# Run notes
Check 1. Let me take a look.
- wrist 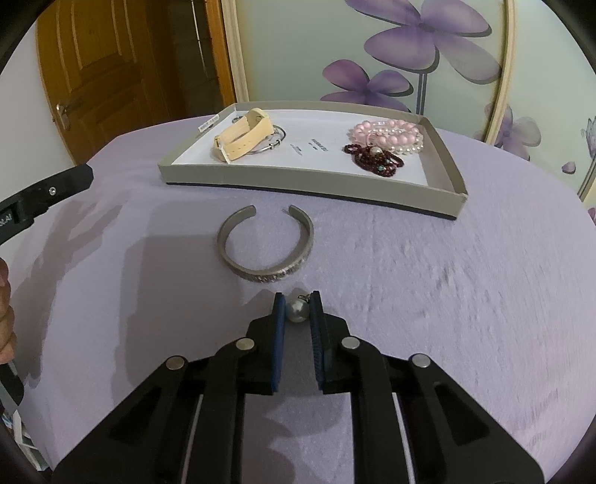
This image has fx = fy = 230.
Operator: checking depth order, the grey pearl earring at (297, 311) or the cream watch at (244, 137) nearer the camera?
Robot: the grey pearl earring
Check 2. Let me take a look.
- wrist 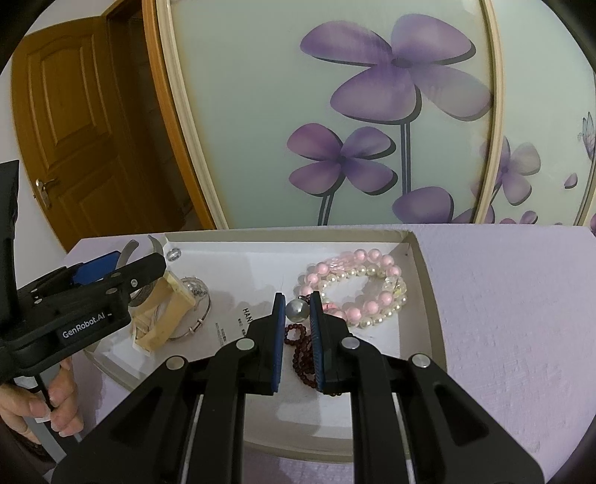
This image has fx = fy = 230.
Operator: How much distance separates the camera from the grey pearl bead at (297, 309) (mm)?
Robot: about 122 mm
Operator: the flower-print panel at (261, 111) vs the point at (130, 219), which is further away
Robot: the point at (130, 219)
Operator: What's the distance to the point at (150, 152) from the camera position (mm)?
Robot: about 1416 mm
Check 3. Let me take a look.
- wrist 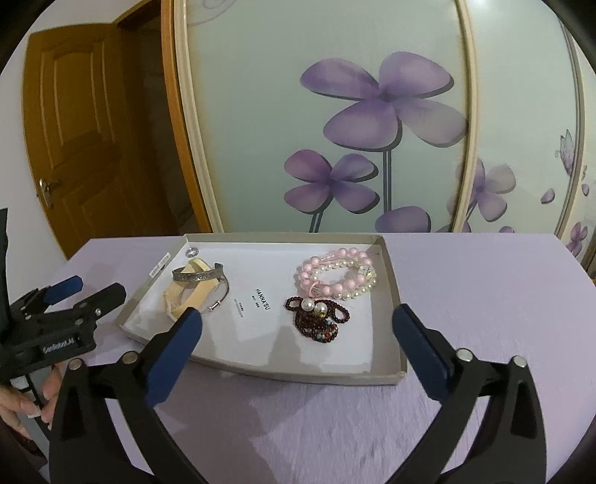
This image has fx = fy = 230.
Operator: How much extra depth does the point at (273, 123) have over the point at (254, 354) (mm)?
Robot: about 364 mm
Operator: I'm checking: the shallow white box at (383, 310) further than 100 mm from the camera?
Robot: yes
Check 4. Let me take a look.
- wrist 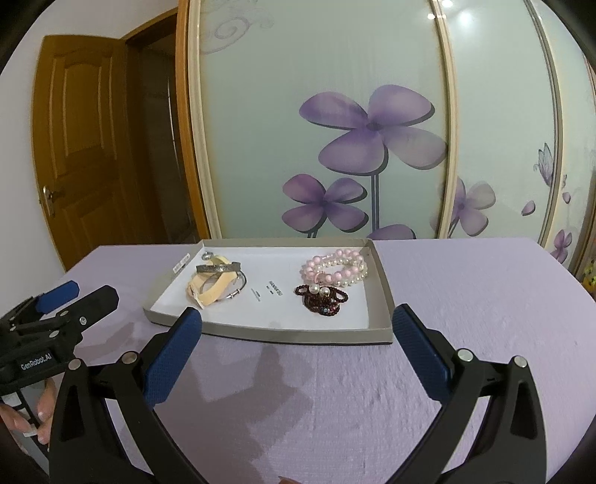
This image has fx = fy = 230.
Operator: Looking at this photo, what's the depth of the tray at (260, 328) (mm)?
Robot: about 208 mm
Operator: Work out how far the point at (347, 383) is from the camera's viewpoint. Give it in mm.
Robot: about 171 mm
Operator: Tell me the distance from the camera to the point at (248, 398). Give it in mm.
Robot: about 162 mm
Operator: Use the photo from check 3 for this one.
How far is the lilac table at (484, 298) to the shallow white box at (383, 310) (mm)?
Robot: about 138 mm
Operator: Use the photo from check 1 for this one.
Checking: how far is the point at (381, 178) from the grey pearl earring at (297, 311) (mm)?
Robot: about 109 mm
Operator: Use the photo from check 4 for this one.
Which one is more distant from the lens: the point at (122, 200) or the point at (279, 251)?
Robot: the point at (122, 200)
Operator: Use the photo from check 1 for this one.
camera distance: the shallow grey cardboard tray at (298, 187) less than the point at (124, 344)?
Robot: no
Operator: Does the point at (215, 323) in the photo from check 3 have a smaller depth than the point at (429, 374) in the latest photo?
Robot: no
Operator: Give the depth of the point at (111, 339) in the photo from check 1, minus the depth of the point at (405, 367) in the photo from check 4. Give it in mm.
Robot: -64 mm
